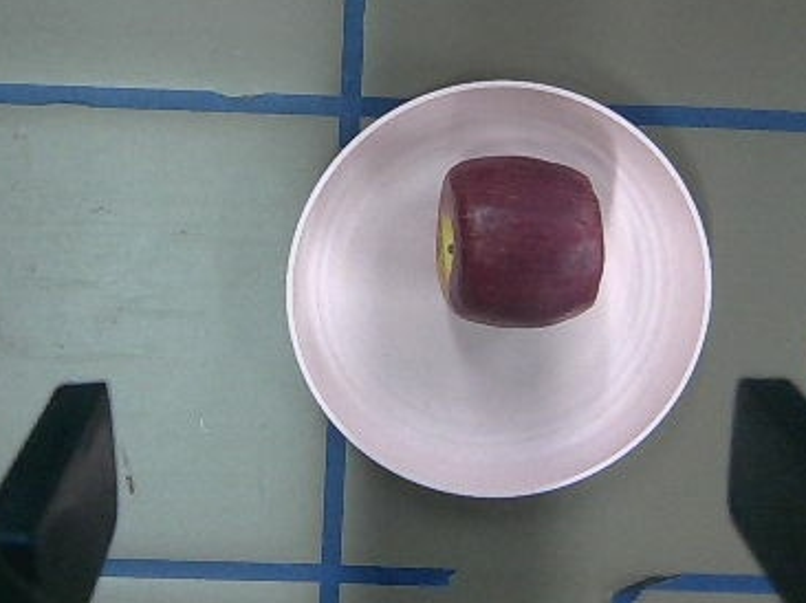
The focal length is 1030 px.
[request] On a round trip from its current spot to the apple and back, does the gripper's return leg head left in the camera view?
[reply] yes
[request] To separate the apple from the gripper, is it good advice to move the apple toward the camera image's right?
[reply] yes
